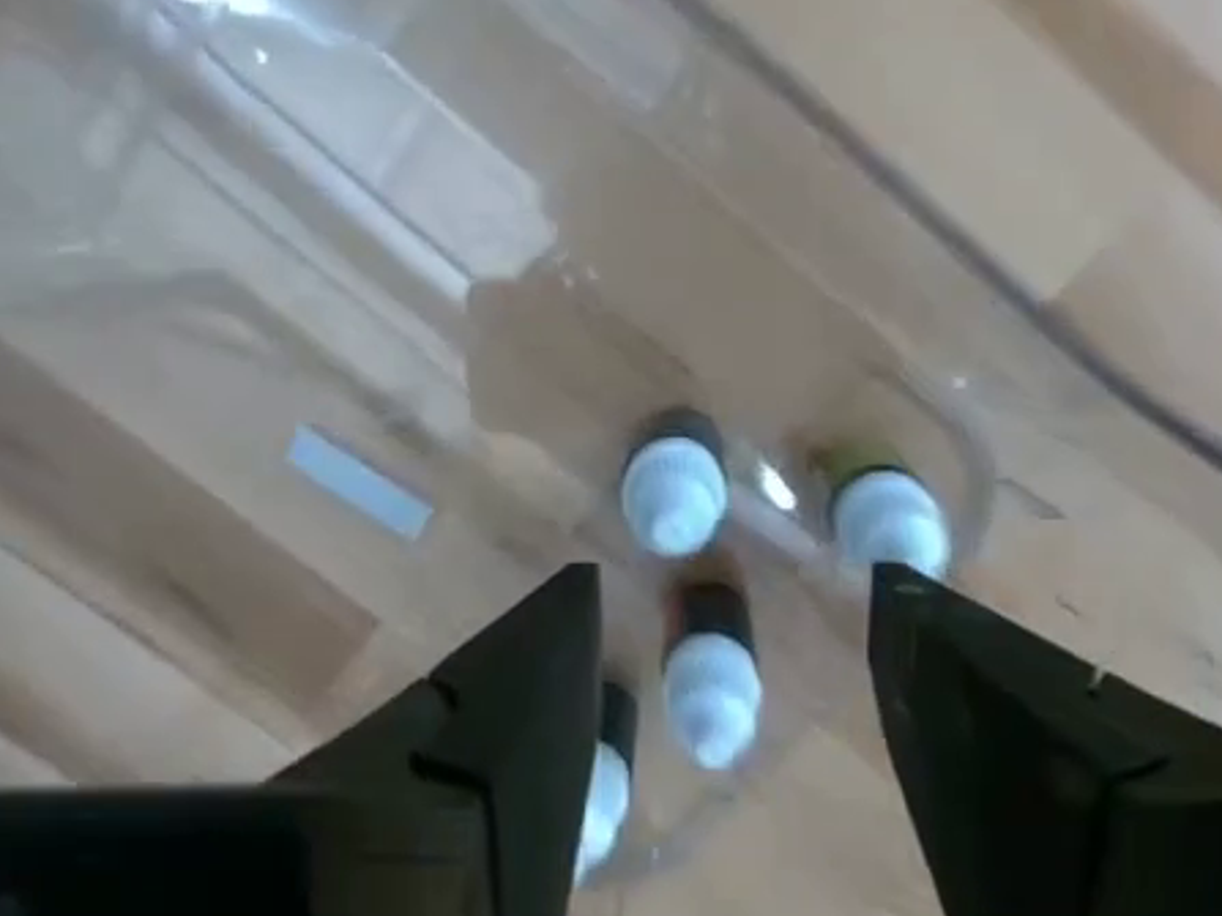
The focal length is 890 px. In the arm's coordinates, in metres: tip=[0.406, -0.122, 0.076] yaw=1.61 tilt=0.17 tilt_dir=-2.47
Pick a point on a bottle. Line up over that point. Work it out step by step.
Bottle: at (673, 479)
Where the gripper would land: (749, 447)
Offset right in the image ≈ -0.013 m
Offset up in the image ≈ 0.004 m
Image right, in the arm's axes = (cos(yaw), sin(yaw)) = (cos(1.61), sin(1.61)) = (-0.039, 0.999)
Image up, in the arm's axes = (-sin(yaw), cos(yaw)) = (-0.999, -0.039)
Move = offset right * image right + offset up * image up = -0.013 * (-0.039, 0.999) + 0.004 * (-0.999, -0.039) = (-0.003, -0.013) m
Target = tip + move = (0.406, -0.122) + (-0.003, -0.013) = (0.403, -0.135) m
Length of the move = sqrt((-0.003)^2 + (-0.013)^2) = 0.013 m
Lined up before moving (within 0.02 m)? 0.013 < 0.02, so yes
